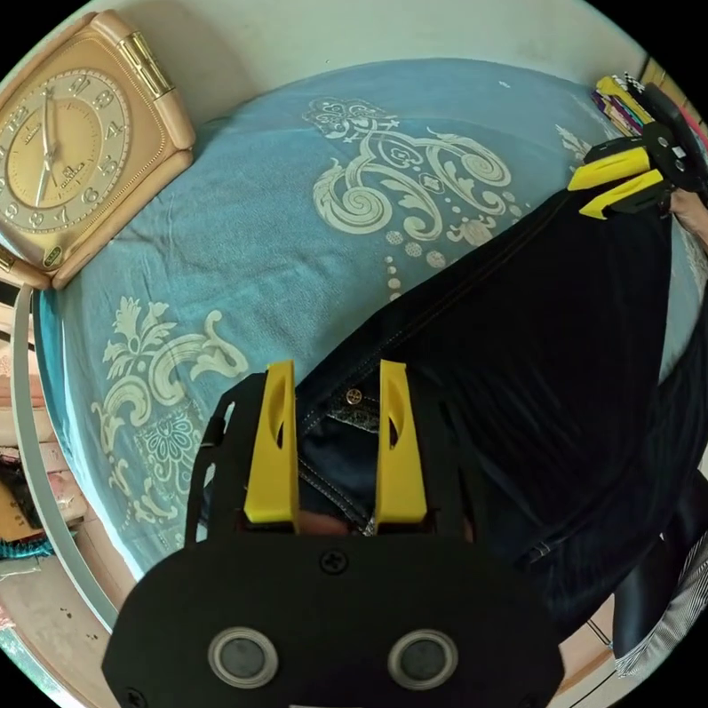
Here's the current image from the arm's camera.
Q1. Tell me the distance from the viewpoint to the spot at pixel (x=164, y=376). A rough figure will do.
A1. Estimated at 0.32 m.

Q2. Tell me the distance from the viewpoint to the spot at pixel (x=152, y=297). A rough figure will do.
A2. Estimated at 0.33 m.

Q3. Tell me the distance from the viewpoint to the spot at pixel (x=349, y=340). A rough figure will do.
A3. Estimated at 0.27 m.

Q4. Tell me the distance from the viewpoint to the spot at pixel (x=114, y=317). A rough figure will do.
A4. Estimated at 0.33 m.

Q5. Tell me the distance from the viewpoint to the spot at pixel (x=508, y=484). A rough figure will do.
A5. Estimated at 0.26 m.

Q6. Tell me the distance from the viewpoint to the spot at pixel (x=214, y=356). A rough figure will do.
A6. Estimated at 0.32 m.

